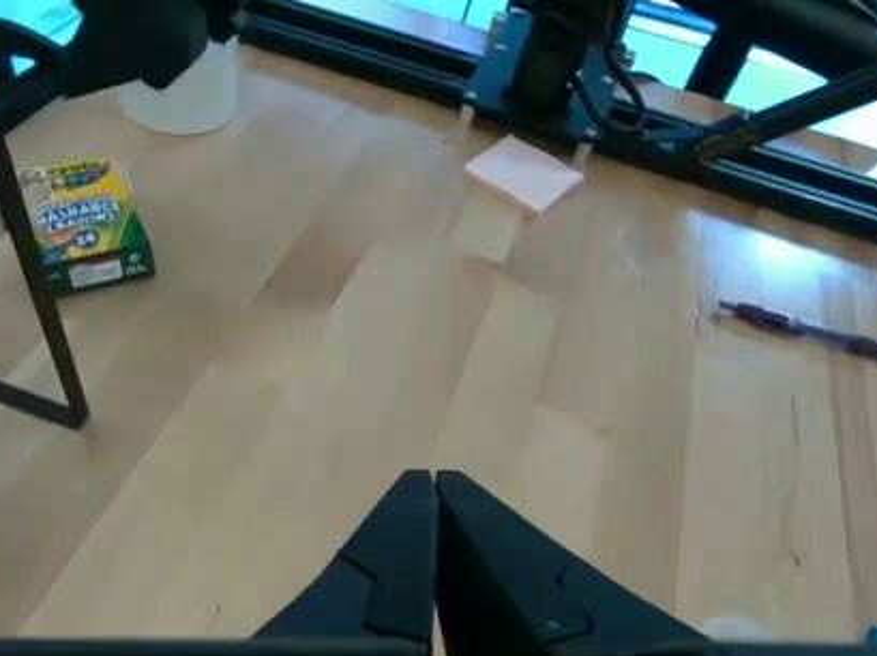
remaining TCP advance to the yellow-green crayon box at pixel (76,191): 367 millimeters
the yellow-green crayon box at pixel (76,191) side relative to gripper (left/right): Left
